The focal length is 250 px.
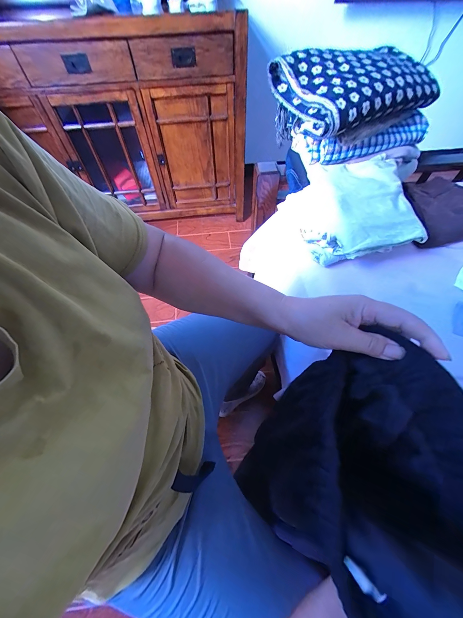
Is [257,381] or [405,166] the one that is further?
[257,381]

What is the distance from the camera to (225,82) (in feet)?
3.401

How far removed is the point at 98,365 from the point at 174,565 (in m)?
0.342

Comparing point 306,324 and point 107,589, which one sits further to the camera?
point 107,589

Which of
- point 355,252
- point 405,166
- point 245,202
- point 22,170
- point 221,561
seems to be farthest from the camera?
point 245,202

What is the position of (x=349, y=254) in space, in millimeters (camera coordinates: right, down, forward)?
(233, -108, 487)

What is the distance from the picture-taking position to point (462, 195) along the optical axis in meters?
0.609

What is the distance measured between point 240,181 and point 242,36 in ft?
1.777

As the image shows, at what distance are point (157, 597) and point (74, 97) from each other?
1.524 m

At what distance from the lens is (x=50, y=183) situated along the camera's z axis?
7.31 inches

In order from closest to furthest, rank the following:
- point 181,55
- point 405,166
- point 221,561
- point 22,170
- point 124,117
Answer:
1. point 22,170
2. point 221,561
3. point 405,166
4. point 181,55
5. point 124,117

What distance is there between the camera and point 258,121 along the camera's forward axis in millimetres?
1062

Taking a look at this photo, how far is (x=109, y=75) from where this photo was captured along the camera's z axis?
96.6 centimetres

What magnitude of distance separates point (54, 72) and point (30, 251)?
1.277 metres

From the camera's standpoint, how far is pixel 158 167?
125.5cm

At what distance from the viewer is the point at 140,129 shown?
112.6 centimetres

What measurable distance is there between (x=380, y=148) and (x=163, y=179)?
1079 mm

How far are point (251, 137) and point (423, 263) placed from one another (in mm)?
1007

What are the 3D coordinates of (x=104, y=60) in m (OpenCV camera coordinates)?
(-0.483, -0.941, 0.931)

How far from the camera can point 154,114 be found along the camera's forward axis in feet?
3.556

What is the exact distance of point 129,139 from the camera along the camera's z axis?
1148mm

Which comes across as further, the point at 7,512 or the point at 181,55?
the point at 181,55

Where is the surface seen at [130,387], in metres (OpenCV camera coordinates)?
(-0.092, 0.071, 0.224)
